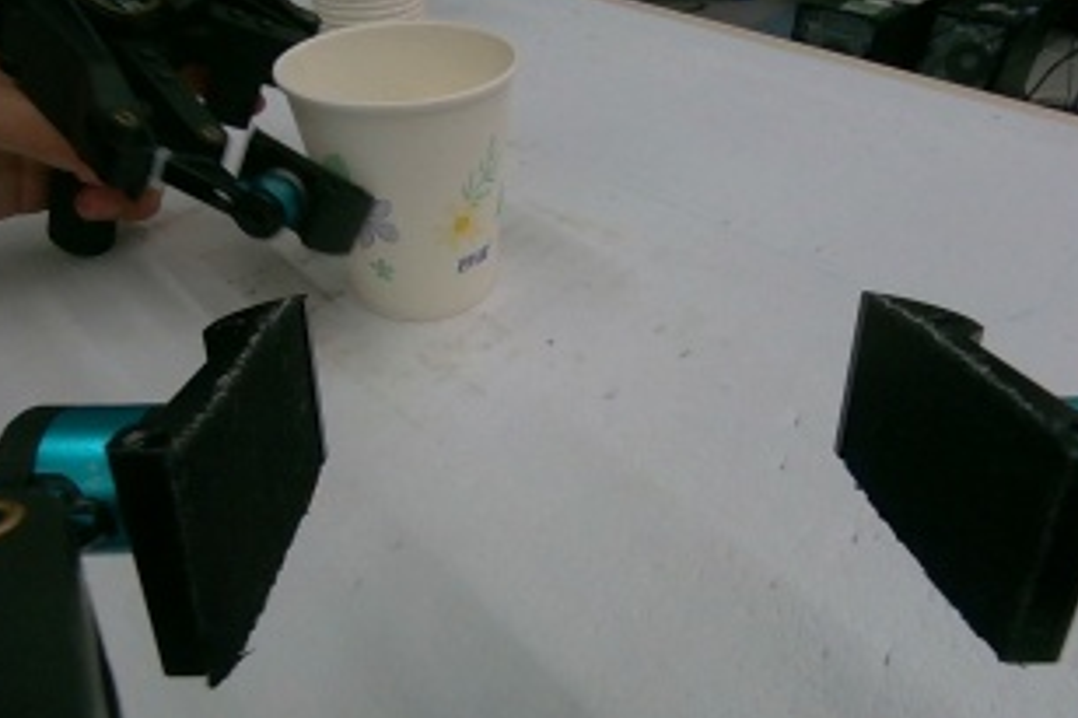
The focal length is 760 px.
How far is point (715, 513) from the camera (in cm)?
20.1
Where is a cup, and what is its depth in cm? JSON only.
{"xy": [393, 85], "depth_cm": 26.5}
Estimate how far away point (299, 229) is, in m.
0.23
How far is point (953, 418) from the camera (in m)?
0.09
